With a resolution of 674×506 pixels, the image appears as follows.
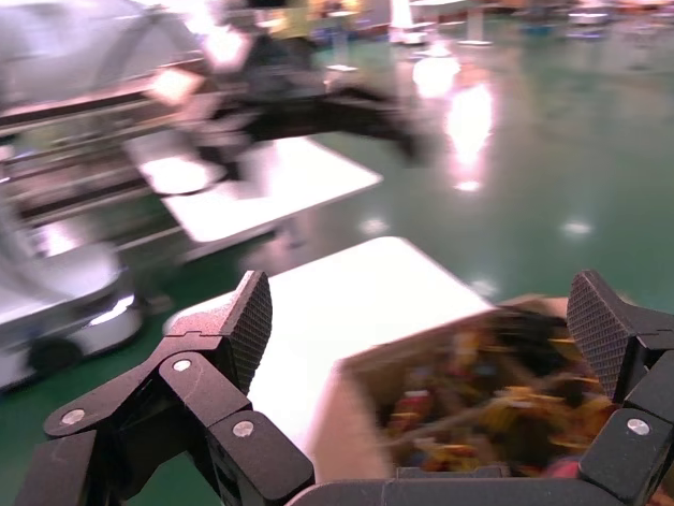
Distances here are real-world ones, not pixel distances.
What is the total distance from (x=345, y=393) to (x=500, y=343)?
7.22 inches

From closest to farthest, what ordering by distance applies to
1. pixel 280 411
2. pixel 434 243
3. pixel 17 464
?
pixel 280 411 < pixel 17 464 < pixel 434 243

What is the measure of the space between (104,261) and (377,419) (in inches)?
65.47

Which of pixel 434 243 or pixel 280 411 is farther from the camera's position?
pixel 434 243

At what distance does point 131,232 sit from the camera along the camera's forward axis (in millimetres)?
2535

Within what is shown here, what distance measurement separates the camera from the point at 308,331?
2.688 feet

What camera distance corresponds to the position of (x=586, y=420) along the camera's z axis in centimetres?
38.4

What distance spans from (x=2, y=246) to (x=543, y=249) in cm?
192.3

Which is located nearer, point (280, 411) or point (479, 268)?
point (280, 411)

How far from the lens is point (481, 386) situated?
0.469 m

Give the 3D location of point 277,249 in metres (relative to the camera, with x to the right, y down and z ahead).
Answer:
(-0.286, -0.015, 2.349)

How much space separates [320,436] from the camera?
0.501 m

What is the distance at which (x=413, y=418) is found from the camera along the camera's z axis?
0.422m

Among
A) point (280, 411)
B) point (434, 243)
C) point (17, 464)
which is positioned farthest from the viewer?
point (434, 243)

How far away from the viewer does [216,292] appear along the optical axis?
6.942ft

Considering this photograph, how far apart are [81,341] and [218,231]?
2.840ft

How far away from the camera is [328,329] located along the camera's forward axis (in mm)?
812

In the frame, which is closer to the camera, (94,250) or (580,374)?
(580,374)

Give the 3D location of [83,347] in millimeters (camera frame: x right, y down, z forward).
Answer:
(-920, 346, 1803)

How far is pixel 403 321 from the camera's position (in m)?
0.794

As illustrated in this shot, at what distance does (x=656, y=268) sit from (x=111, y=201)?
2838 millimetres

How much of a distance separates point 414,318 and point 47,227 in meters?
2.544

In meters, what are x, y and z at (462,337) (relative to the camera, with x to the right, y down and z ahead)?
(0.127, 0.086, 0.464)
